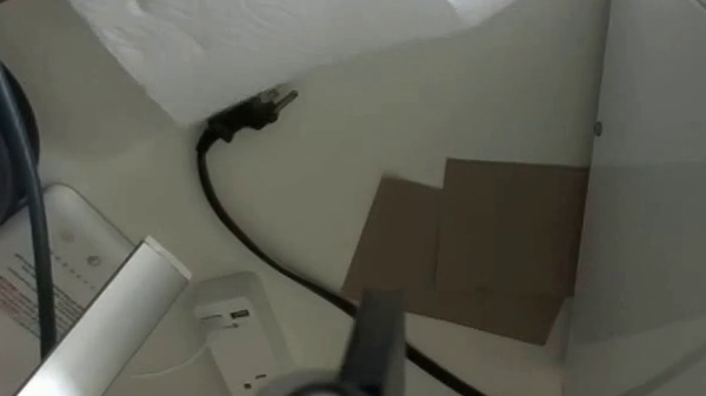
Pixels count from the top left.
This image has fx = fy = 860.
Q: Of right or left, which half of the picture lacks the power strip?
a. left
b. right
A: b. right
Q: Want the power strip closer to the image centre? Push it from which side, left or right?
a. right
b. left
A: b. left
